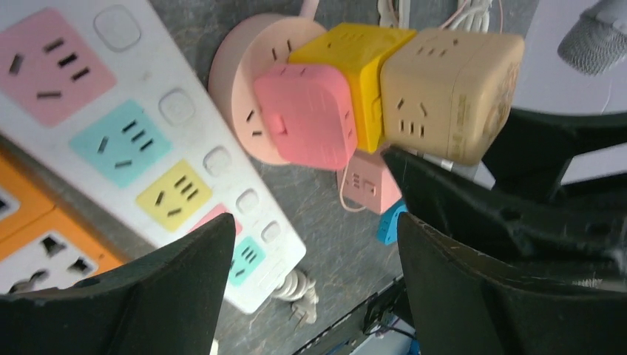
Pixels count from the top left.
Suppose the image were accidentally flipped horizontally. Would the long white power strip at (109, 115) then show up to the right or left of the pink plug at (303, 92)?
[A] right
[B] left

A

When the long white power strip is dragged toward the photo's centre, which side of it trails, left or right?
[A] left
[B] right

A

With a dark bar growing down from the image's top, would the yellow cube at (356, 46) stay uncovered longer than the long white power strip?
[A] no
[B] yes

A

